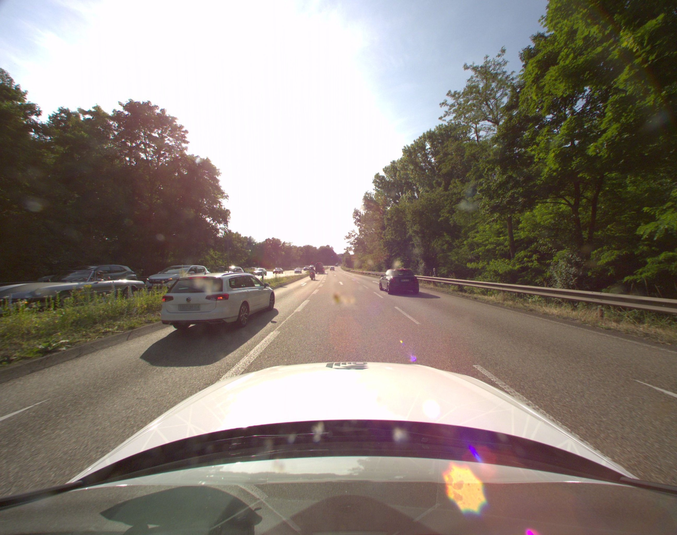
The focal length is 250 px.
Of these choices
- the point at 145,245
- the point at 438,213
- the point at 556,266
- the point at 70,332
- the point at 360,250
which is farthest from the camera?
the point at 360,250

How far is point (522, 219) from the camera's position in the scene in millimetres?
20469

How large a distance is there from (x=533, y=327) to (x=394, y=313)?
11.9ft

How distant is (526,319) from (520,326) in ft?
3.61

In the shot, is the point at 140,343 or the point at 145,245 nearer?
the point at 140,343

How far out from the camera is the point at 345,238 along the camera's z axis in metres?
68.9

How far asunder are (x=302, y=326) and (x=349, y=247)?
61.8 metres

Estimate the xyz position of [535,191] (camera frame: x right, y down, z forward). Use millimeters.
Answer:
(7728, -2970, 10177)

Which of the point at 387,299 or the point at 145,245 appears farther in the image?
the point at 145,245

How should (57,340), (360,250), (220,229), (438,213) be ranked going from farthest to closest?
(360,250)
(220,229)
(438,213)
(57,340)

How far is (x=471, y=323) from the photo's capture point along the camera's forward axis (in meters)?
6.69

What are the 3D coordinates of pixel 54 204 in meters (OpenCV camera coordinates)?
(-21.18, -4.46, 18.58)

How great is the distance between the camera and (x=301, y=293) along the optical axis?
1554 centimetres

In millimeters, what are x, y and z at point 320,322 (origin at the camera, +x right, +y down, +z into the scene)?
(-643, 1583, 7202)

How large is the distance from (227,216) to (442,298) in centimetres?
3946

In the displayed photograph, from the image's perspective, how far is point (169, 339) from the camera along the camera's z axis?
18.4 ft

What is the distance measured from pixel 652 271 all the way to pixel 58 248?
122ft

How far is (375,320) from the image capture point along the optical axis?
23.9ft

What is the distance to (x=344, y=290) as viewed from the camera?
1709 centimetres

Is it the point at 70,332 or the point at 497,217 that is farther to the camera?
the point at 497,217

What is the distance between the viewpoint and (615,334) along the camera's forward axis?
17.6 feet

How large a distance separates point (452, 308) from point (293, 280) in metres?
23.8

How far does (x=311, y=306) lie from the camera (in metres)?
10.0
